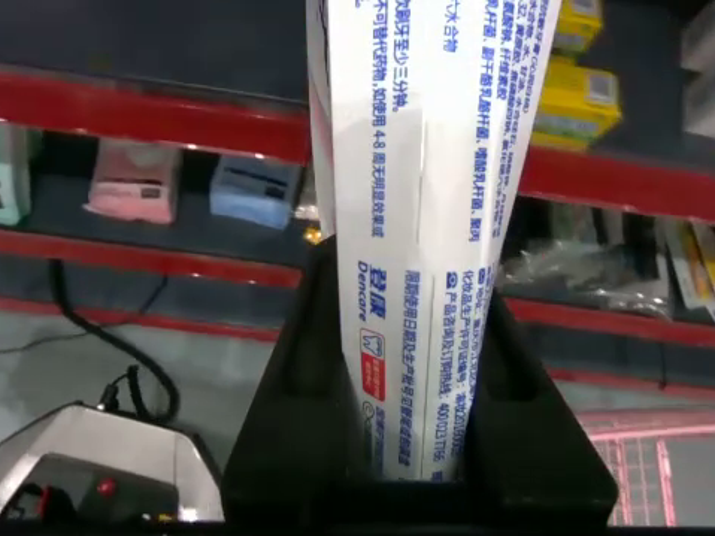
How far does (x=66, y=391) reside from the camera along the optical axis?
3.705 feet

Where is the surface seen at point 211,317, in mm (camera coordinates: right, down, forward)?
(-323, 110, 1086)

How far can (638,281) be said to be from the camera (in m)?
0.745

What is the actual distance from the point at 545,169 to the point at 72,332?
3.771ft

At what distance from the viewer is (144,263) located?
75.4 centimetres

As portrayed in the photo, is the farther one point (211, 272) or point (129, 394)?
point (129, 394)

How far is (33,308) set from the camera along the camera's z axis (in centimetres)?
109.0

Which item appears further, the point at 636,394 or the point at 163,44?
the point at 636,394

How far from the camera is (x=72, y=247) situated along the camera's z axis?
28.96 inches

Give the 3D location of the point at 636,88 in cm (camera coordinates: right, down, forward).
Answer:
(20.9, -13.4, 37.7)

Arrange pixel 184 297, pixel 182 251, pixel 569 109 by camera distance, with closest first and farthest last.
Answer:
pixel 569 109, pixel 182 251, pixel 184 297

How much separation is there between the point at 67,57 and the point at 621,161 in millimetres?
391

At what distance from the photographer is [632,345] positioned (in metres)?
1.156

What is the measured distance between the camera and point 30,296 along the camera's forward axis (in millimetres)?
1053

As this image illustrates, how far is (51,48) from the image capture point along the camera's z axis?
0.334 meters

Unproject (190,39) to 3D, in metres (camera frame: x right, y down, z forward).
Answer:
(-0.119, -0.161, 0.349)

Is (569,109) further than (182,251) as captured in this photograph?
No

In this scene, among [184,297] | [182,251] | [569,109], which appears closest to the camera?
[569,109]

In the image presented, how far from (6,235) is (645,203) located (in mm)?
806

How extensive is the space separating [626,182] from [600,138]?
0.136 feet

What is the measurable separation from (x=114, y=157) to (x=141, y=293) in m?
0.442

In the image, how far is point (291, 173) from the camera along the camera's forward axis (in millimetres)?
739

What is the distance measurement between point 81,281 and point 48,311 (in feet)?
0.328
